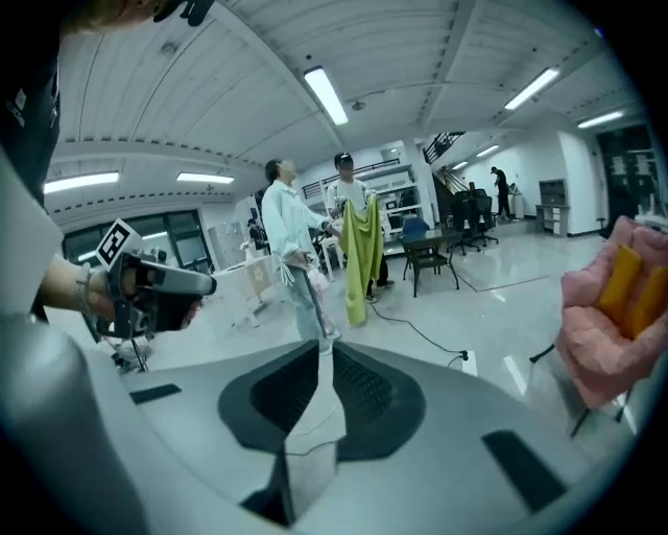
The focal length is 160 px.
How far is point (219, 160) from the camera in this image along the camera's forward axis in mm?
2266

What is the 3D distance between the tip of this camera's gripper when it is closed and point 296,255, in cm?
91.0

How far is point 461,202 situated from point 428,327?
234.3 cm

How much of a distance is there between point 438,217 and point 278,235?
5216 millimetres

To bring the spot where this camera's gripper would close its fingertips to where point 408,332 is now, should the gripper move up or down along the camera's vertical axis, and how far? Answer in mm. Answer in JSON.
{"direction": "down", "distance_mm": 480}

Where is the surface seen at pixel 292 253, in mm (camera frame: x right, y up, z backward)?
(-208, 84, -971)

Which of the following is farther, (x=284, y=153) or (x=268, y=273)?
(x=284, y=153)

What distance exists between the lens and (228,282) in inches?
66.09

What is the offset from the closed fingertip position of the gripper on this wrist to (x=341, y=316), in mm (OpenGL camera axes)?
(179, -485, -1563)

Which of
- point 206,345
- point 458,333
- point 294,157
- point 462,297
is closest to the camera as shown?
point 458,333

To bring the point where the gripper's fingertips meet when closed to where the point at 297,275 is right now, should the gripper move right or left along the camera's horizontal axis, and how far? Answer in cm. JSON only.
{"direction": "left", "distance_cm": 18.8}

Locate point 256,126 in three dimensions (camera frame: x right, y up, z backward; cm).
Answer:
(-109.1, 219.3, -186.5)

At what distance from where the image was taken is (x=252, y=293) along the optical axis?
1871 mm

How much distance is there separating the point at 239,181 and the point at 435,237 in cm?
438.7

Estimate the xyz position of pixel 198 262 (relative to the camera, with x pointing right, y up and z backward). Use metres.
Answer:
(-3.681, 0.118, -3.845)

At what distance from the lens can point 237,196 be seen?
4.490m

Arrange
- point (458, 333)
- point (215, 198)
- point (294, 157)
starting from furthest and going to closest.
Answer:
1. point (215, 198)
2. point (294, 157)
3. point (458, 333)

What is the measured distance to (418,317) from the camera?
1271 mm

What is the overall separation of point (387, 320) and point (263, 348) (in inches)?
48.99

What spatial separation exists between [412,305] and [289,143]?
349.1 cm

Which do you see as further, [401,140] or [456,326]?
[401,140]

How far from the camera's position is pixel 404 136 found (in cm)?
259.2

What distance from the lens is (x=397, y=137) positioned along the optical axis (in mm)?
2653

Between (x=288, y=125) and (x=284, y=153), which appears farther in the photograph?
(x=284, y=153)

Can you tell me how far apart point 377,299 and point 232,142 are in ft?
10.981

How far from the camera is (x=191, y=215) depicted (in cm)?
364.2

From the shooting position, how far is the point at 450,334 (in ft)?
3.104
